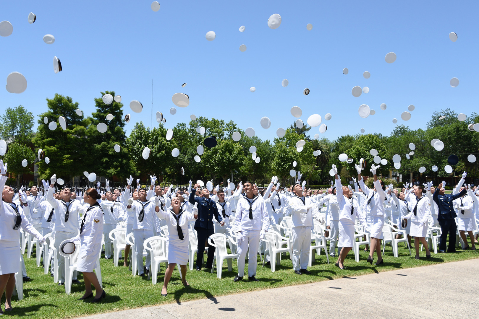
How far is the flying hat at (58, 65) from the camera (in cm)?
718.4
